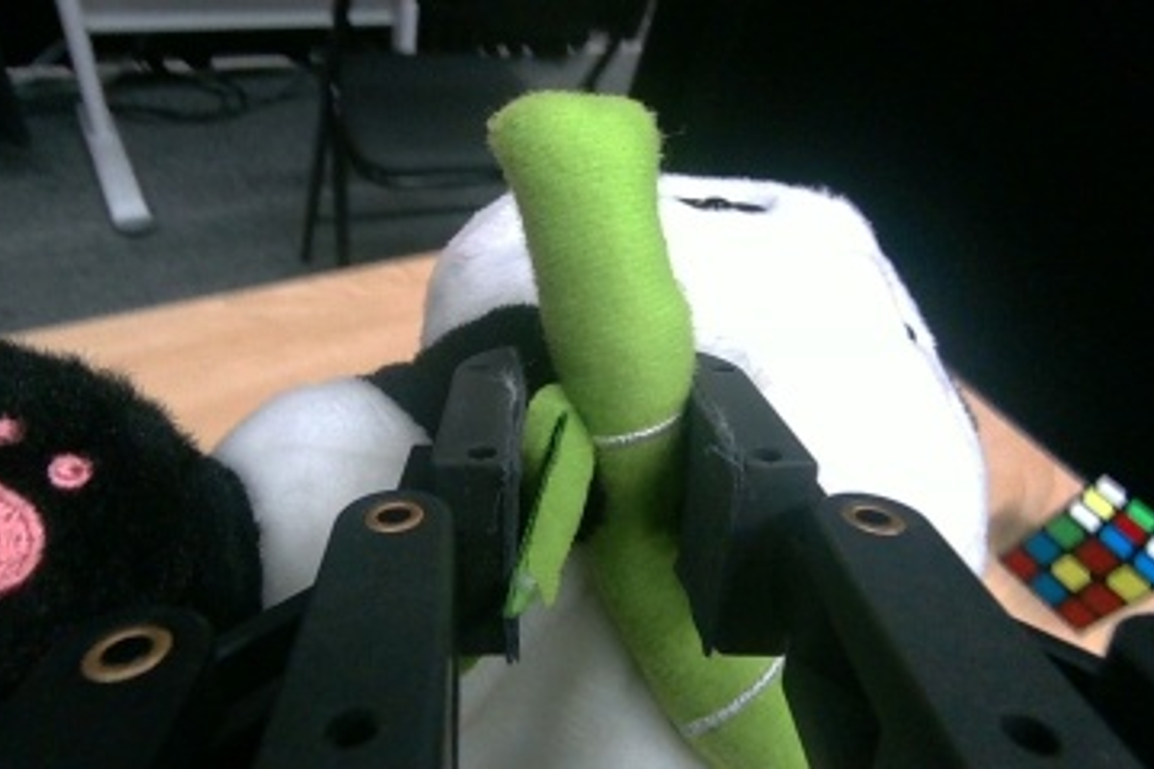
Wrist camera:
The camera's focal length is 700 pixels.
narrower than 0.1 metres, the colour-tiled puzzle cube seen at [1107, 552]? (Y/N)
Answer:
Y
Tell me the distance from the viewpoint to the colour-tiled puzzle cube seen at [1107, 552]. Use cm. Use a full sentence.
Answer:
Looking through the camera, the colour-tiled puzzle cube seen at [1107, 552] is about 38.0 centimetres away.
